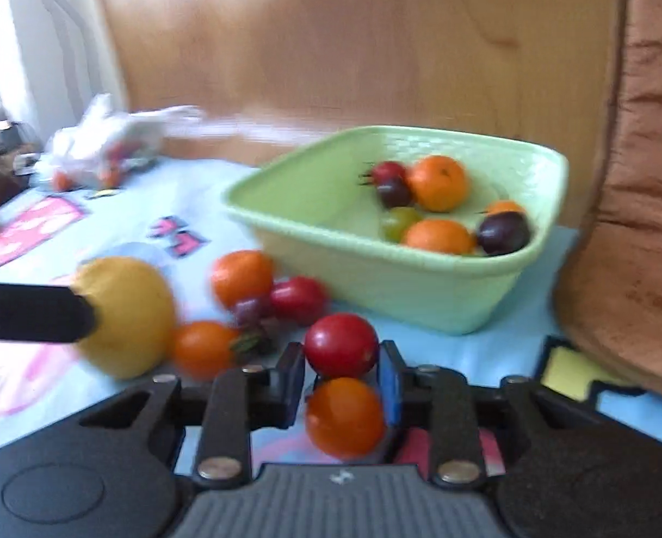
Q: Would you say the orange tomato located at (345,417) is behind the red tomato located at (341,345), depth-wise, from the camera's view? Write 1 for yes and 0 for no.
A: 0
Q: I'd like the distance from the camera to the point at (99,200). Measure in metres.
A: 0.412 m.
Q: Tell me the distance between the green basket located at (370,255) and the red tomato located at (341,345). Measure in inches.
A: 1.5 in.
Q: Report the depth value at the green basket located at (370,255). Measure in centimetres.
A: 15.6 cm.
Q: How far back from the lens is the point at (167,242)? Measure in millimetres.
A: 295 mm.
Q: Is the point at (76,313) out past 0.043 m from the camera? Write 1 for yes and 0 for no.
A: 1
